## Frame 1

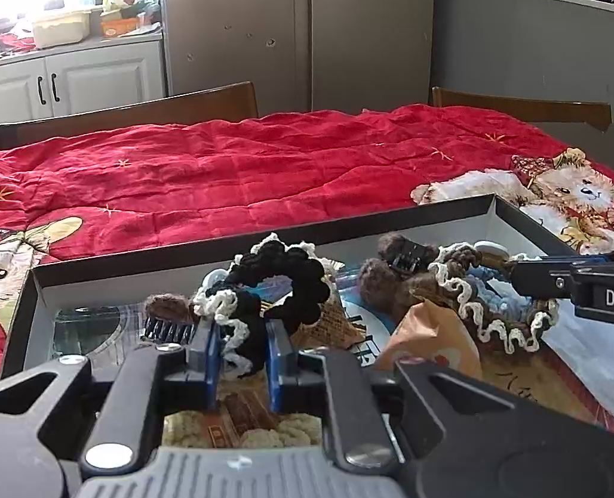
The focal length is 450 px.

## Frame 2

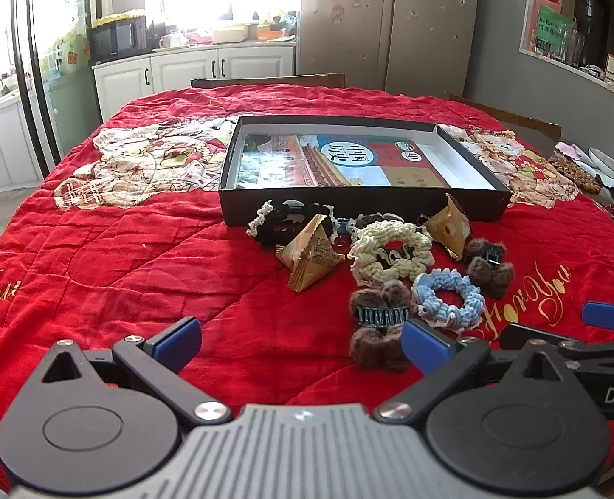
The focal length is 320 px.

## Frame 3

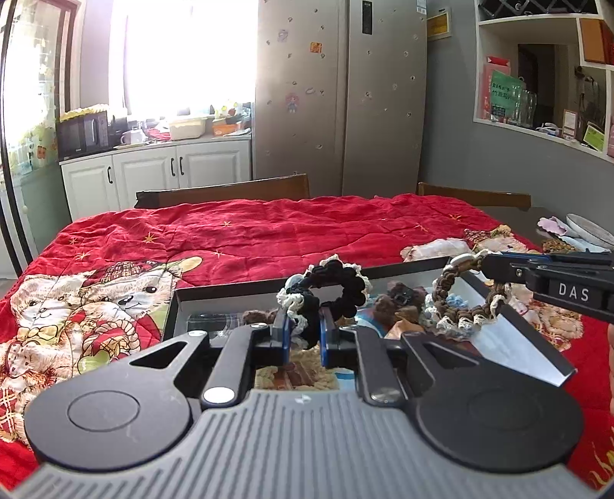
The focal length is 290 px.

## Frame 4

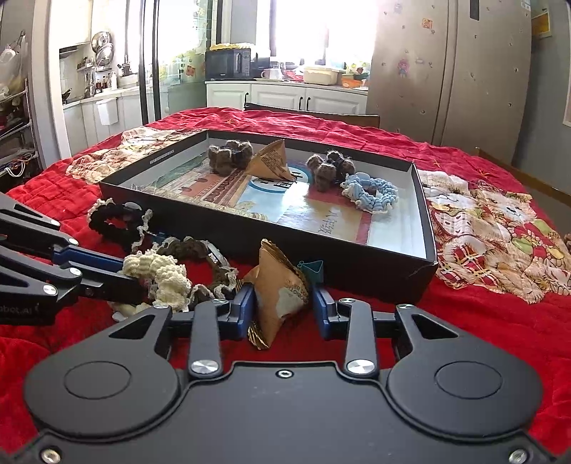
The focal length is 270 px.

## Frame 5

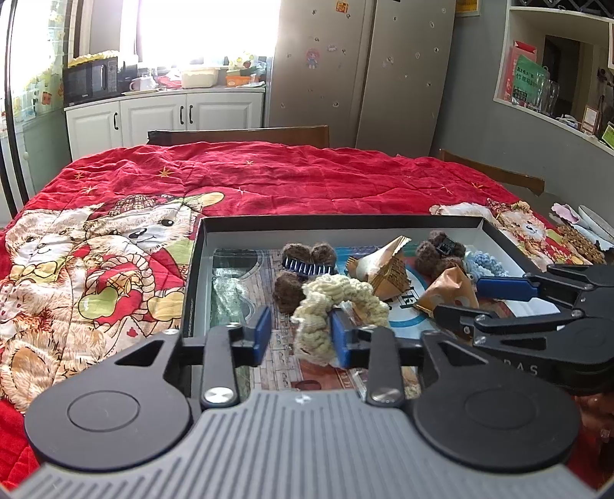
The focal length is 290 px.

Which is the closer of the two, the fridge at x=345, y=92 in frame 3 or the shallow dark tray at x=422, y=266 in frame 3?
the shallow dark tray
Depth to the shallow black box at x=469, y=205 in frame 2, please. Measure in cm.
31.2 cm
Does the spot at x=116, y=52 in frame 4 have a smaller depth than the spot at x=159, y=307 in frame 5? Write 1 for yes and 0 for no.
0
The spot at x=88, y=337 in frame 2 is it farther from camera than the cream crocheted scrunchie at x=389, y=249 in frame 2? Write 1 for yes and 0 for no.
0
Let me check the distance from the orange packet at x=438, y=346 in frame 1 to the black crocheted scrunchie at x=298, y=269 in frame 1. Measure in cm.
7.3 cm
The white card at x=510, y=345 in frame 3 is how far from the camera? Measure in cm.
21.8 cm
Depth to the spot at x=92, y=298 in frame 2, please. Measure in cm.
22.2 cm
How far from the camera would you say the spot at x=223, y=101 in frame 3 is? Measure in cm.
176.5 cm
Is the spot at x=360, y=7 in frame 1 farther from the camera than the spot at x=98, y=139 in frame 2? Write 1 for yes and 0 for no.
1
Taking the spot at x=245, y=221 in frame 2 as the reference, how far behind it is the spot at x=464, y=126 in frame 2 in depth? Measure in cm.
28.4 cm
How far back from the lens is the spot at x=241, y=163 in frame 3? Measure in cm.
165.5 cm
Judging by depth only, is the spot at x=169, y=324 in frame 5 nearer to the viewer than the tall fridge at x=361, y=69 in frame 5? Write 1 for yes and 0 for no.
1
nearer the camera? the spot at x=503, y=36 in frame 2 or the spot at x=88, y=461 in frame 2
the spot at x=88, y=461 in frame 2
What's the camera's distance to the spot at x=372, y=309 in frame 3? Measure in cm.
28.5 cm
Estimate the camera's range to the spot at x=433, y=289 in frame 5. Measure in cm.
20.6 cm
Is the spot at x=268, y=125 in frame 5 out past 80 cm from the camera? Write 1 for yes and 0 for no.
1
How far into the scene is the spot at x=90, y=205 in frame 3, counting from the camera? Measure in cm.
153.8 cm
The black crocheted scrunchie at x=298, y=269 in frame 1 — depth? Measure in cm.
17.8 cm
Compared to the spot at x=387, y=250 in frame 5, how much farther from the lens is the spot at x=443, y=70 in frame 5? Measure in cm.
98.6 cm
